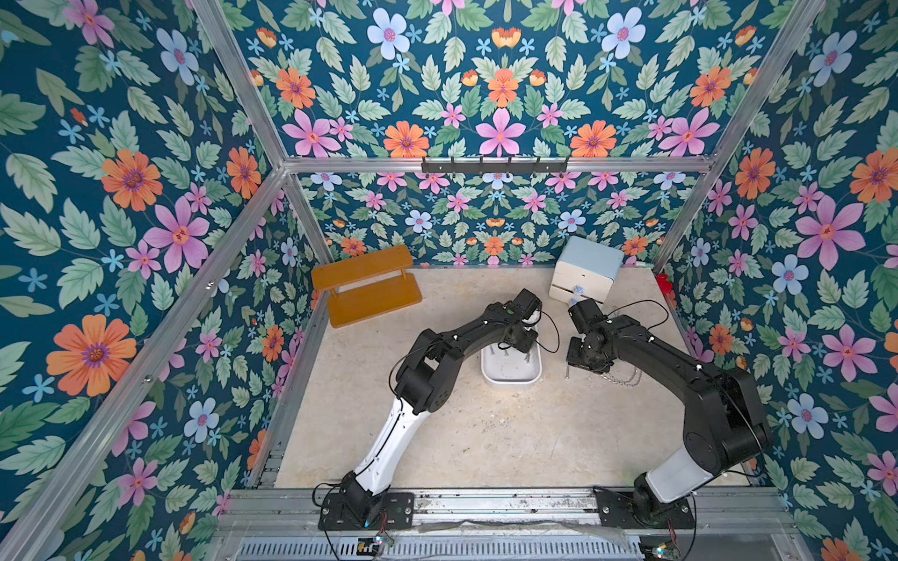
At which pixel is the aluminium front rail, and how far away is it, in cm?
(750, 522), 74.9 cm
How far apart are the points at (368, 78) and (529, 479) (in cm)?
100.7
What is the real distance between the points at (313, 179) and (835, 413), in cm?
134.5
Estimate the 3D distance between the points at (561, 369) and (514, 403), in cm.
17.2
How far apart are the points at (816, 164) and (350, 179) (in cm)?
109.9
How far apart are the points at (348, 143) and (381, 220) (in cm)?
25.6
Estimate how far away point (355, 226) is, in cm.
113.5
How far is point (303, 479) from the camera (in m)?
0.799
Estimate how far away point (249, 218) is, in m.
0.799
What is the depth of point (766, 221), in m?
0.804
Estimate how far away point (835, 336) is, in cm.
65.8
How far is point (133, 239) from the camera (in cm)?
56.9
